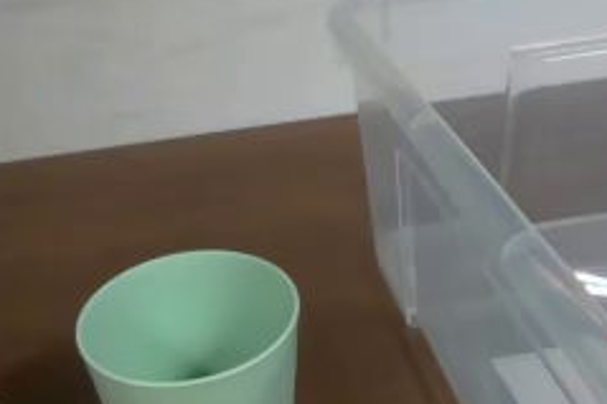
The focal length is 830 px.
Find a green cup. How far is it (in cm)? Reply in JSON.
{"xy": [186, 326], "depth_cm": 32.7}
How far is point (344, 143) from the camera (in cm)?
58.9
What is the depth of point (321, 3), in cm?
59.4
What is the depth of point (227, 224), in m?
0.509
